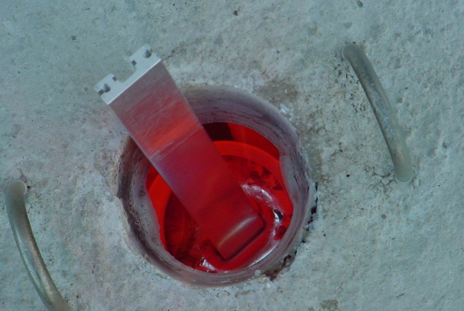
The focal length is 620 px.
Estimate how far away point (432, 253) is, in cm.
44.6
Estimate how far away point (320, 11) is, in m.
0.452
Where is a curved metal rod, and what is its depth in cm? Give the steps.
Location: (382, 112)
Endpoints: (352, 44), (410, 179)
Span in pixels = √((410 − 352)² + (179 − 44)²) = 147 px
Physical span ≈ 9.5 cm
Depth = focal length × physical span ÷ span in pixels = 620 × 9.5 ÷ 147 = 40.1 cm
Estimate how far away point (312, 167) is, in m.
0.445
